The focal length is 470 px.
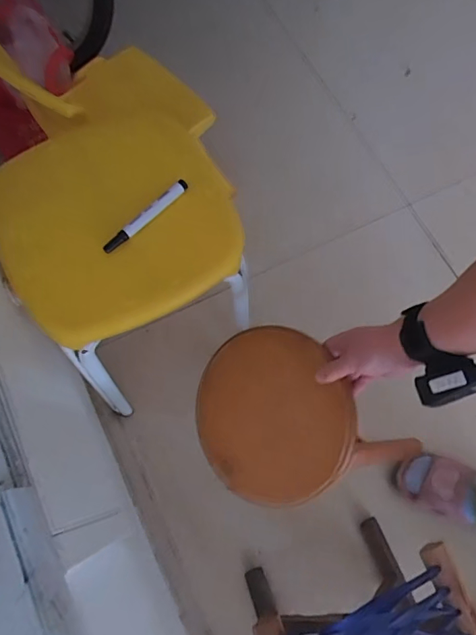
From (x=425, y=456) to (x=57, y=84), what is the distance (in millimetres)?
1032

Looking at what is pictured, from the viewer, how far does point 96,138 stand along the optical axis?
58.9cm

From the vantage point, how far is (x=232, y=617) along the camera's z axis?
843 millimetres

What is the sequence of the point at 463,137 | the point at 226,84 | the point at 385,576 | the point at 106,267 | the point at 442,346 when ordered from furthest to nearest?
the point at 463,137
the point at 226,84
the point at 385,576
the point at 106,267
the point at 442,346

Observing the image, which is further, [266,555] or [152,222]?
[266,555]

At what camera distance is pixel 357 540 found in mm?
928

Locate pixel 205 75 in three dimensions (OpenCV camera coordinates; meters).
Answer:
(-0.106, -0.786, 1.534)

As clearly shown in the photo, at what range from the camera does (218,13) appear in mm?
1333

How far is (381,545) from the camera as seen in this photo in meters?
0.859

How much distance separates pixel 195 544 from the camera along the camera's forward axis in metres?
0.879

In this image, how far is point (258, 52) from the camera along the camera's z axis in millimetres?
1438

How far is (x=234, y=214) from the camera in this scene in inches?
23.02

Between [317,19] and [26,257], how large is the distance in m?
1.157

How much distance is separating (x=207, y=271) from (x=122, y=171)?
16.3 cm

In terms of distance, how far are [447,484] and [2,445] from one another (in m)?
0.787

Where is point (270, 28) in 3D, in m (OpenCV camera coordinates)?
(0.092, -0.834, 1.362)

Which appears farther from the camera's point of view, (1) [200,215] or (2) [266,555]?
(2) [266,555]

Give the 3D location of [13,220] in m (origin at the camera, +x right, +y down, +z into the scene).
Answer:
(-0.257, -0.111, 0.540)

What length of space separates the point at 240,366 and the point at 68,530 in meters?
0.283

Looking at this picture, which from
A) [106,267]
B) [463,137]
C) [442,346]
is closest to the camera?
[442,346]

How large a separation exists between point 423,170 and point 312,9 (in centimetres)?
75.7

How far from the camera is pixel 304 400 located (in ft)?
1.910

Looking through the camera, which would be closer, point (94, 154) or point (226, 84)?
point (94, 154)
